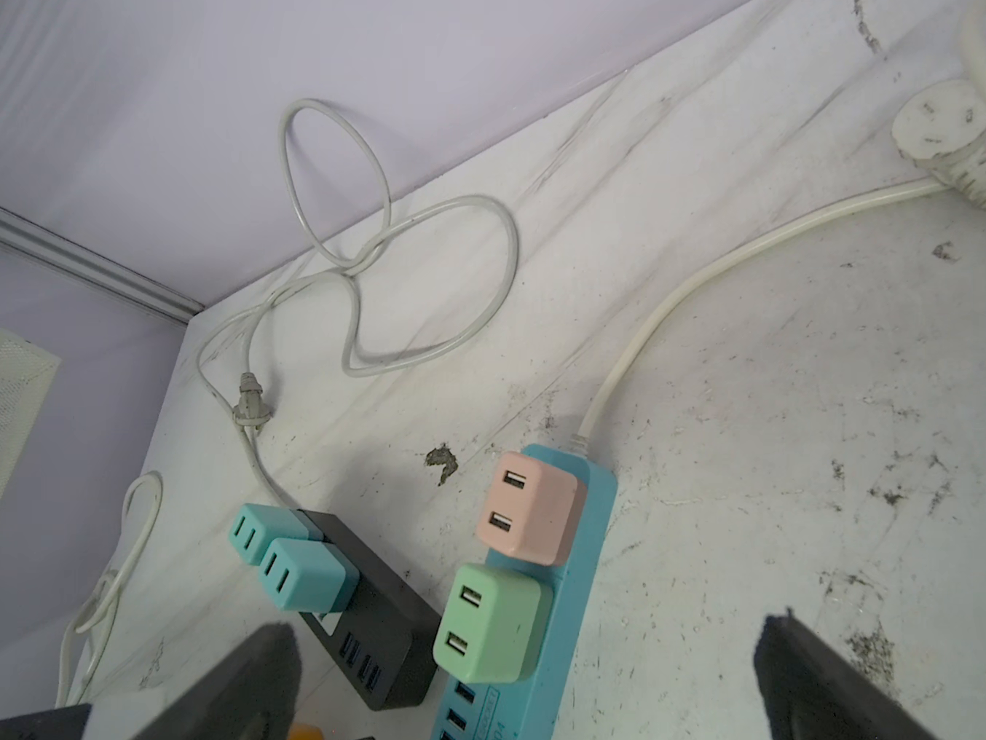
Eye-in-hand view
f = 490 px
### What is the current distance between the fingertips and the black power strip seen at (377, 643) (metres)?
0.233 metres.

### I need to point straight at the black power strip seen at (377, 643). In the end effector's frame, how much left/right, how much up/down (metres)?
Left 0.081 metres and down 0.178 metres.

